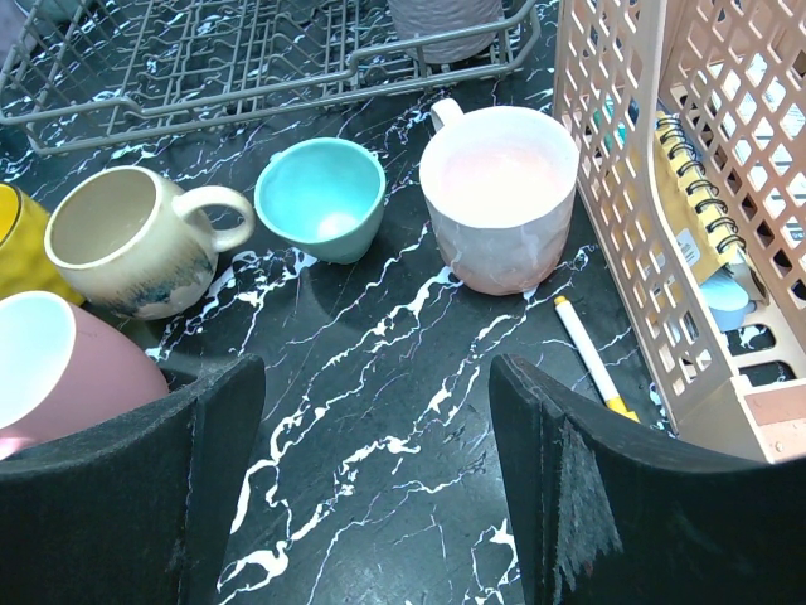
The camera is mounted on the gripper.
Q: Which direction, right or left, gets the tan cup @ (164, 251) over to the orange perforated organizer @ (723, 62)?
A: right
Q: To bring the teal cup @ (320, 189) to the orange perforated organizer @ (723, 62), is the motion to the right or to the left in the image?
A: right
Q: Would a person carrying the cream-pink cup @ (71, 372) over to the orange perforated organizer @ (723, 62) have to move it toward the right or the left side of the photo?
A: right
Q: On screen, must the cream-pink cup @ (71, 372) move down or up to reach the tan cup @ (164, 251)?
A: up
